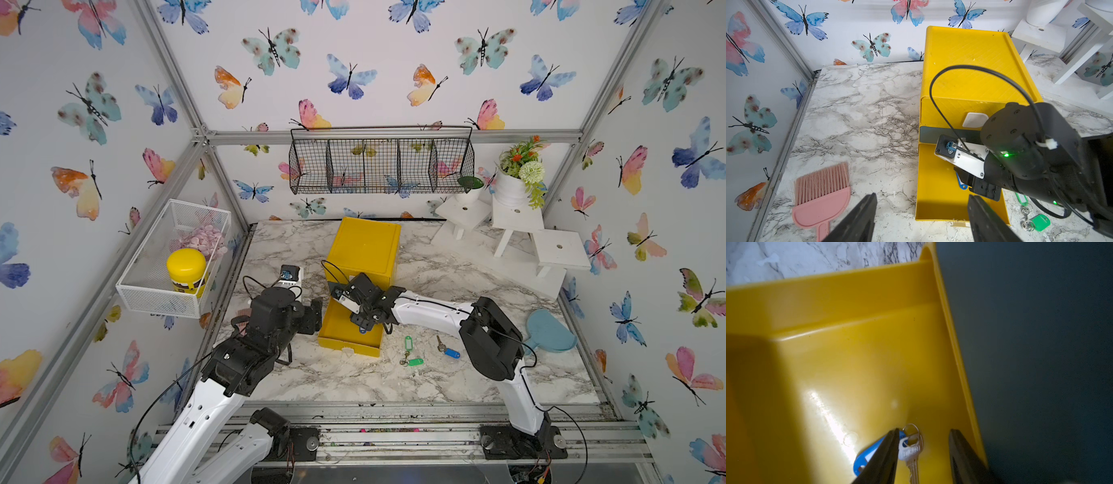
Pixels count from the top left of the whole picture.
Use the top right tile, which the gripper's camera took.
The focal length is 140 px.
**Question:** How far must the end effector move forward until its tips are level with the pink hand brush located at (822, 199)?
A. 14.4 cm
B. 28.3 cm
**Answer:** A. 14.4 cm

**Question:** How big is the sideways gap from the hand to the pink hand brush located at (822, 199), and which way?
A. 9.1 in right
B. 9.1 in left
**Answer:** B. 9.1 in left

